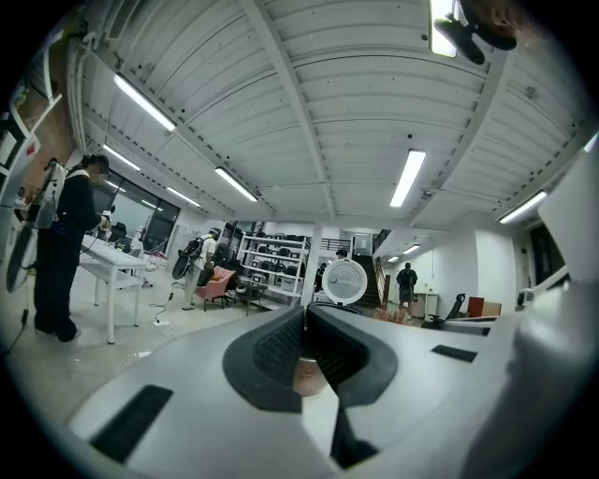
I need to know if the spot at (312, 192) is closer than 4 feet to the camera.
no
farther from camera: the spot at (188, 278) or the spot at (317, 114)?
Out of the spot at (188, 278) and the spot at (317, 114), the one further from the camera is the spot at (188, 278).
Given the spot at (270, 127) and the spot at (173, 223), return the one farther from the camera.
As for the spot at (270, 127) and the spot at (173, 223), the farther away is the spot at (173, 223).
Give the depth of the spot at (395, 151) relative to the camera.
In this image, the depth of the spot at (395, 151) is roughly 5.2 feet.
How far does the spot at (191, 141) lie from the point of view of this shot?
The spot at (191, 141) lies at roughly 5.6 feet from the camera.
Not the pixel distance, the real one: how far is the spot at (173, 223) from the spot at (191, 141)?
The straight-line distance between the spot at (173, 223) and the spot at (191, 141) is 12.9 feet.
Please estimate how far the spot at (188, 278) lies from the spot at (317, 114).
The direct distance between the spot at (188, 278) and the spot at (317, 114) works out to 10.5 feet.
